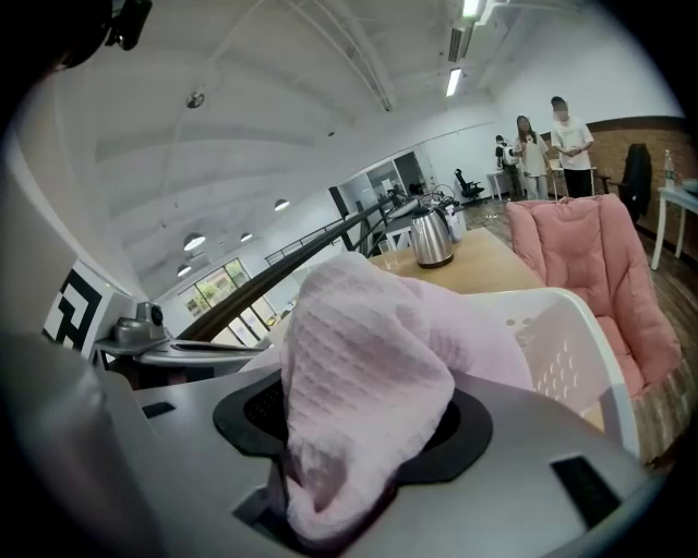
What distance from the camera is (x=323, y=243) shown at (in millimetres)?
1007

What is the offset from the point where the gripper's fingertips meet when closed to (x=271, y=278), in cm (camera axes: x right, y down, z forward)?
(-33.8, -6.1, 56.2)

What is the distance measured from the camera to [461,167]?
11.693 ft

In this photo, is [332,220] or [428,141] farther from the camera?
[332,220]

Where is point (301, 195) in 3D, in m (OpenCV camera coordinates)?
(-1.868, -3.217, 5.675)

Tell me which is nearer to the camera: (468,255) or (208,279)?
(468,255)

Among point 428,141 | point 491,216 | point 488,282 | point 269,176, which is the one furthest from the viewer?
point 269,176

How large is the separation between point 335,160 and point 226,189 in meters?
3.585

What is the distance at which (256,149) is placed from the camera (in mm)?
3144

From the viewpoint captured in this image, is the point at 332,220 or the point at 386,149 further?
the point at 332,220

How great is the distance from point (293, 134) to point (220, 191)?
263.0cm

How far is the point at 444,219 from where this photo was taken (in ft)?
1.875

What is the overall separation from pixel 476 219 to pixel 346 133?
4.671 meters

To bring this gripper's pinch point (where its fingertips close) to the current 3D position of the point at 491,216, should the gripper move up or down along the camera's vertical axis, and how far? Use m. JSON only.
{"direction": "up", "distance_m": 1.379}

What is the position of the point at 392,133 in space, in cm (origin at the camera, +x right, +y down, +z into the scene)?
(123.9, -441.3, 386.4)

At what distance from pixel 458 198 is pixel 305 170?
5.164 m

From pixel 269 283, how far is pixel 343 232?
29.92 inches

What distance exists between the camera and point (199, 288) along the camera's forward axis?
17.292 feet

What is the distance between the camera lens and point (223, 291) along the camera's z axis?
609.8cm

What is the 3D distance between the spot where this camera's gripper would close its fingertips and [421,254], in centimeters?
59.0

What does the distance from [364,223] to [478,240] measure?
5.016 meters

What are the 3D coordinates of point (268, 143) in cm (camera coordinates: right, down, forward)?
(-207.5, -347.5, 317.1)

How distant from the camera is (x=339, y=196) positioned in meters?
6.216

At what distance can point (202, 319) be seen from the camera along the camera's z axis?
1.415 feet

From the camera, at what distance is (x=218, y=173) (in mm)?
3038

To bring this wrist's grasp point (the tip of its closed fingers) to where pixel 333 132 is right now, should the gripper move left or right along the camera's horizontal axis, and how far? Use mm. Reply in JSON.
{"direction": "left", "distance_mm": 390}

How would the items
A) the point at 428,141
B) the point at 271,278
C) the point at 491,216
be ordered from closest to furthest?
1. the point at 271,278
2. the point at 491,216
3. the point at 428,141
